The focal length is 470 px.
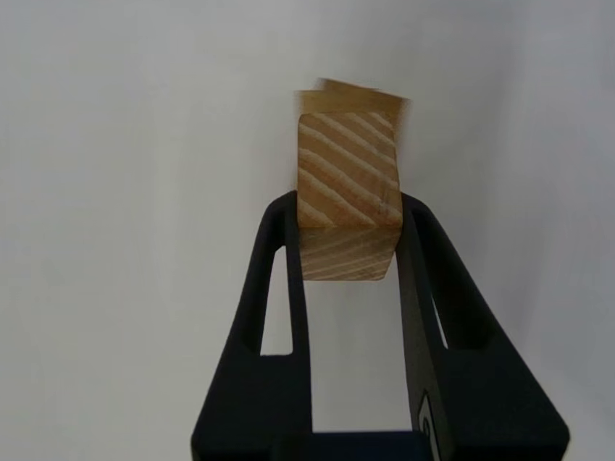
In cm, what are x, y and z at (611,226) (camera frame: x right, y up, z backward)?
(13.4, 0.2, -20.2)

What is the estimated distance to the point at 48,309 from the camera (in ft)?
0.772

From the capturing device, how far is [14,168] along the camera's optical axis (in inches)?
8.55

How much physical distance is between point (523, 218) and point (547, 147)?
0.032m

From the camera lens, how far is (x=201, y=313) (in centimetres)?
22.9

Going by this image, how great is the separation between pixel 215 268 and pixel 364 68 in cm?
11.3

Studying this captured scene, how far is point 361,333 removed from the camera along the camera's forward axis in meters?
0.225

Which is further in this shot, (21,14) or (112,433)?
(112,433)

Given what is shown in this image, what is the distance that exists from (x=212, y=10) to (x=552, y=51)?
5.52 inches

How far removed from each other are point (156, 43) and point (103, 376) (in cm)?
16.7

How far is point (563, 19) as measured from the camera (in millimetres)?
183

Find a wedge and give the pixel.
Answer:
(348, 172)

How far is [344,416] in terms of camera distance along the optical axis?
238mm

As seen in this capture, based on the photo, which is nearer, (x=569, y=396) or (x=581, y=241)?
(x=581, y=241)

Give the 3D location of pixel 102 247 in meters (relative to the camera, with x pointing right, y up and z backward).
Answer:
(-0.098, -0.008, -0.224)

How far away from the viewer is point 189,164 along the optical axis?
21.0cm

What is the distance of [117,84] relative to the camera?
20.4 cm
